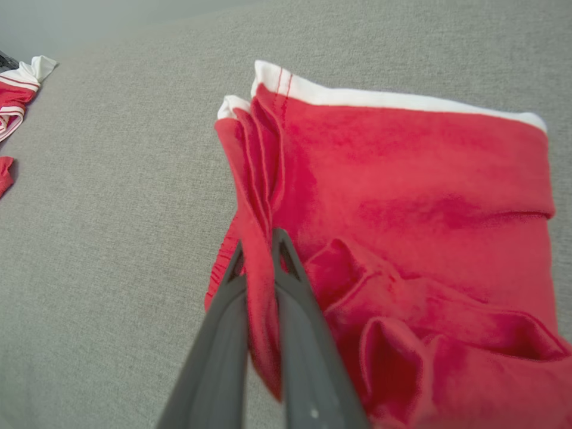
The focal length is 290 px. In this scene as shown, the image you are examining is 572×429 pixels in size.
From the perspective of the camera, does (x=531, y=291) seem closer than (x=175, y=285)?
Yes

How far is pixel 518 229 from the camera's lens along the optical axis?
0.16 m

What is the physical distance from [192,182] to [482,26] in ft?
0.79

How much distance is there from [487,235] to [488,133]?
0.06 metres

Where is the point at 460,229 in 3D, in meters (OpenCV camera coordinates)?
(0.091, 0.008, 0.164)

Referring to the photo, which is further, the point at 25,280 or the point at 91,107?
the point at 91,107

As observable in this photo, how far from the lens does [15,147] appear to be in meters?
0.36

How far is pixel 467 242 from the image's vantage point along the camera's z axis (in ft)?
0.53

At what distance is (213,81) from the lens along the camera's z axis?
10.67 inches

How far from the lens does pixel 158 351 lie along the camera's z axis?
0.20 metres

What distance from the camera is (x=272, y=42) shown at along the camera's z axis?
270 millimetres

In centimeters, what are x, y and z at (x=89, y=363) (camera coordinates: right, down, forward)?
(-15.9, 12.2, 22.1)

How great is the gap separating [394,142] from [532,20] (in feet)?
0.47

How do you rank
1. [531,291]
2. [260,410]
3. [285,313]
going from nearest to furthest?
[285,313]
[531,291]
[260,410]

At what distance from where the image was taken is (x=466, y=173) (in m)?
0.17

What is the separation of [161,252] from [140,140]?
0.12 m

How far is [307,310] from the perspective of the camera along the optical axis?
2.83 inches

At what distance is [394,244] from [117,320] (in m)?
0.21

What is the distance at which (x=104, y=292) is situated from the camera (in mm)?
232

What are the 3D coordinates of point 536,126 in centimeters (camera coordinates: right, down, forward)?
(14.0, -4.9, 17.7)

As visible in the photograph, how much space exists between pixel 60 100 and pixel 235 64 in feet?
0.88

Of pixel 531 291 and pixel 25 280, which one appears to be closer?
pixel 531 291

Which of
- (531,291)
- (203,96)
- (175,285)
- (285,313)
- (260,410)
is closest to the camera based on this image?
(285,313)
